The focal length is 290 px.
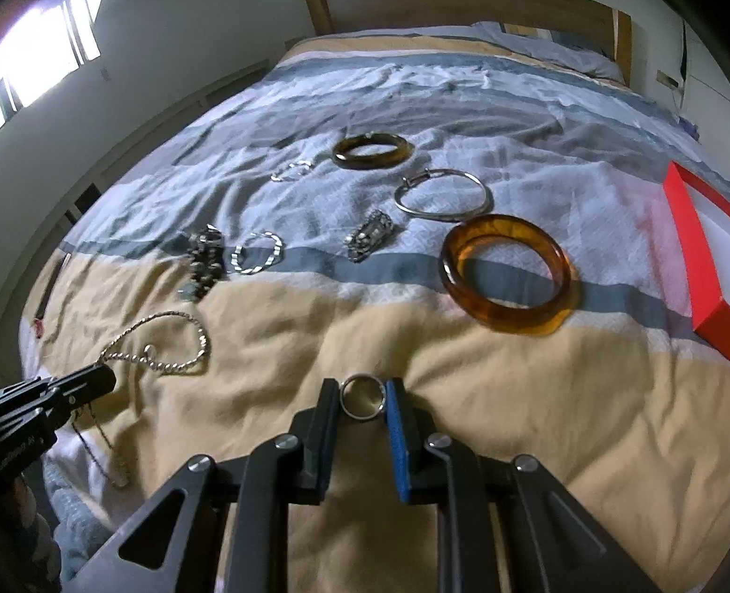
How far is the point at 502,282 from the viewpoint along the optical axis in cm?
14.1

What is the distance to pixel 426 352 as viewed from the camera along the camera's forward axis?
4.88 inches

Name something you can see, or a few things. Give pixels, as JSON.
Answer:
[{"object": "wooden headboard", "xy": [461, 9]}, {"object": "brown bangle", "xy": [372, 150]}, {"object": "twisted silver bracelet", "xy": [256, 253]}, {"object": "thin silver bangle", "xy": [442, 195]}, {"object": "sparkly ring", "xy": [369, 234]}, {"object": "small silver bracelet", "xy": [292, 171]}]

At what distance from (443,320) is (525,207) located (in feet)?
0.375

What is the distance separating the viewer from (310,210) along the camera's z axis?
21.2cm

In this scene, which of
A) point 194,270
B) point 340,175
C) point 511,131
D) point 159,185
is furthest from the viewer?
point 159,185

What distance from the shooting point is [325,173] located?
0.239m

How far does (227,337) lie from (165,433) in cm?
6.7

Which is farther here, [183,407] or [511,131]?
[511,131]

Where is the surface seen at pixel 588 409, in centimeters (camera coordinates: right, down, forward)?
(10.0, 4.8, 9.2)

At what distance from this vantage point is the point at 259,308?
160 millimetres

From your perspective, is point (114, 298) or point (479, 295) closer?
point (479, 295)

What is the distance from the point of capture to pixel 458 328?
0.130 meters

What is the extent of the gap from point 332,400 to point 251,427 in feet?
0.145

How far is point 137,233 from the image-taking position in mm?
265

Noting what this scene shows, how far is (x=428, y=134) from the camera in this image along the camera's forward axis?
0.844 ft

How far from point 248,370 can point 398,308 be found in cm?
8.2

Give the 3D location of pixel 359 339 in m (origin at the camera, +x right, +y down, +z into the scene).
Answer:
(-0.002, 0.020, 0.134)
